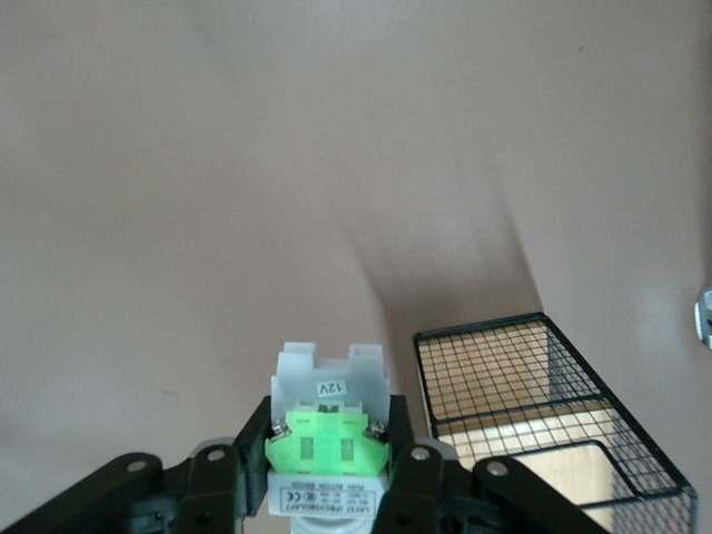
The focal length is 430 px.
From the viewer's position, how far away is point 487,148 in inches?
17.42

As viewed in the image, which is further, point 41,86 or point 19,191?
point 19,191

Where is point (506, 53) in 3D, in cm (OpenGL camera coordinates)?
(14.1, 20.9, -41.1)

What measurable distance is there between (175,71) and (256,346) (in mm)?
313

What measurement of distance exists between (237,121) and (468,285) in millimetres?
307

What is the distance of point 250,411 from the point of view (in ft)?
1.853

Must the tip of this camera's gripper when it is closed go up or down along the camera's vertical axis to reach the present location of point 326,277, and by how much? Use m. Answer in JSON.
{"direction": "up", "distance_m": 0.055}

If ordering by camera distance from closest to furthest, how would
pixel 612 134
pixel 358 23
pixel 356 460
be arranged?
pixel 356 460, pixel 358 23, pixel 612 134

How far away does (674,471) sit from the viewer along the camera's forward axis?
287 mm

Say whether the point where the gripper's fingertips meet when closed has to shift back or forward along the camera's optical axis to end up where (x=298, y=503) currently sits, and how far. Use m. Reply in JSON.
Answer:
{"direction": "back", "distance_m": 0.035}

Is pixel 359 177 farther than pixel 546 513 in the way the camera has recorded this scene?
Yes

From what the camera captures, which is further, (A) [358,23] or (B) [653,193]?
(B) [653,193]

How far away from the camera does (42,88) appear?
426 mm

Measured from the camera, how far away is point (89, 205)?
468 millimetres

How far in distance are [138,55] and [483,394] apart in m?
0.469

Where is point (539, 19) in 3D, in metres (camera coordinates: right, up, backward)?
(0.168, 0.236, -0.400)

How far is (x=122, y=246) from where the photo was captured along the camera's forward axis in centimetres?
48.4

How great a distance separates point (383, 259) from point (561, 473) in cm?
27.0

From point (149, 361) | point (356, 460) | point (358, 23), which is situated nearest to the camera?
point (356, 460)

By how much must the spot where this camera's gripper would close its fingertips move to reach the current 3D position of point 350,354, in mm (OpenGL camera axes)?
(8, 36, 29)

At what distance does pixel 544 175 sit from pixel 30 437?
73.7 cm

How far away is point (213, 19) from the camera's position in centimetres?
40.2

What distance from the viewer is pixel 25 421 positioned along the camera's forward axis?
57.6 centimetres

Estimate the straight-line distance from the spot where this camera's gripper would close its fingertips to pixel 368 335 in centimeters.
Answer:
35.9

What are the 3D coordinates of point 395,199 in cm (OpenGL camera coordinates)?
(3.8, 7.7, -46.3)

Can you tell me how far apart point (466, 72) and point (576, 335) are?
0.330 metres

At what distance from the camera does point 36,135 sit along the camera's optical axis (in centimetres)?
44.2
